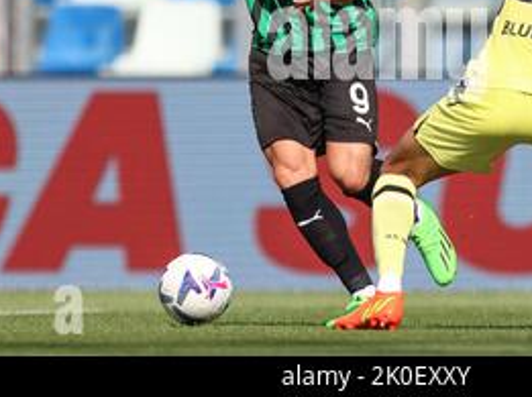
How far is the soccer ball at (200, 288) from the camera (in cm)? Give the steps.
Endpoints: (157, 288), (234, 288)
Physical size ≈ 31.1 cm
Apparent size = 234 - 157 = 77 px
Focal length ≈ 2710 px
Depth = focal length × physical size / apparent size = 2710 × 31.1 / 77 = 1094.6 cm
